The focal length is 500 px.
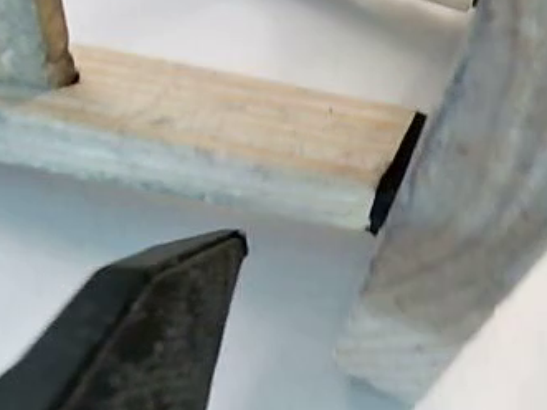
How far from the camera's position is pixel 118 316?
6.7cm

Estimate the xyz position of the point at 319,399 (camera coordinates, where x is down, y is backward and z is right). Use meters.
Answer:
(0.046, -0.121, 0.011)

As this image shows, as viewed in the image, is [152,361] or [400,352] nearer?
[152,361]

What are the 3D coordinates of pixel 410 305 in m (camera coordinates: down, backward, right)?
(0.020, -0.097, 0.027)

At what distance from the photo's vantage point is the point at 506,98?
6.8 centimetres

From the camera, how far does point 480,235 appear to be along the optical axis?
80mm

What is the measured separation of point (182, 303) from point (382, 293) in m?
0.040

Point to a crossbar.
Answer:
[129, 116]

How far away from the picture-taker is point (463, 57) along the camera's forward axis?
70 millimetres

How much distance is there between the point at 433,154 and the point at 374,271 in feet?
0.095

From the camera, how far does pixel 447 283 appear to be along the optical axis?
8.9 centimetres

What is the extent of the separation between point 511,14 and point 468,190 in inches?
1.10

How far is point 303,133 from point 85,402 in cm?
6.7

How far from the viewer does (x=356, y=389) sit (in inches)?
4.79

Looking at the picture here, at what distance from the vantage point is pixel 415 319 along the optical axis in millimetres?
99

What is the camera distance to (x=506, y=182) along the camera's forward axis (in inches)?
2.90
